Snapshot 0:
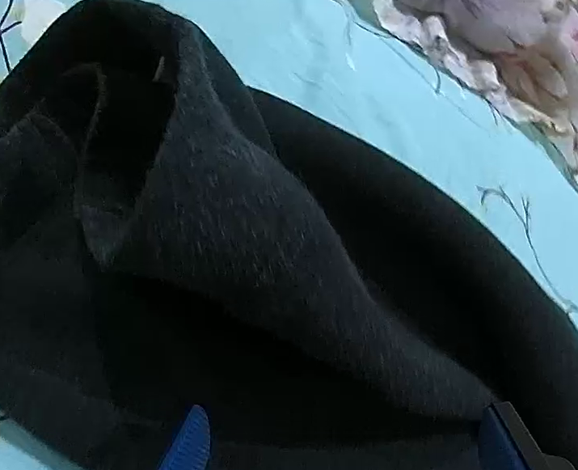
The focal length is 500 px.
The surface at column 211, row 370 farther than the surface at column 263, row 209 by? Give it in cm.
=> 3.6
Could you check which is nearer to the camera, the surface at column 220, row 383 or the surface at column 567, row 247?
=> surface at column 220, row 383
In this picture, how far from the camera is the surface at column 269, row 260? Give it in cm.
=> 11.5
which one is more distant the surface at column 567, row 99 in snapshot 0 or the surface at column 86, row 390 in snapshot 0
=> surface at column 567, row 99 in snapshot 0
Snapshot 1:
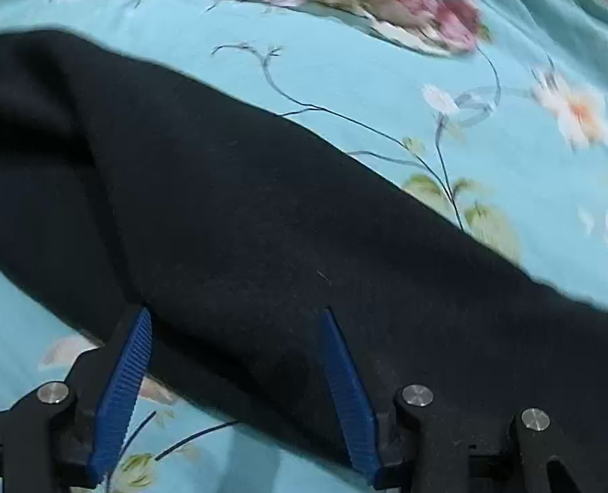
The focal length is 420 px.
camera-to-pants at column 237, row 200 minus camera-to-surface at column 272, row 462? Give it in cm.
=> 3.2
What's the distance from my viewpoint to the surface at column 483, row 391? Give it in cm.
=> 17.1
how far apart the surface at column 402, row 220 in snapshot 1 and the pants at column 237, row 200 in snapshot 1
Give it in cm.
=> 7.8
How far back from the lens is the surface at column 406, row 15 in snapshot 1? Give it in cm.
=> 37.3
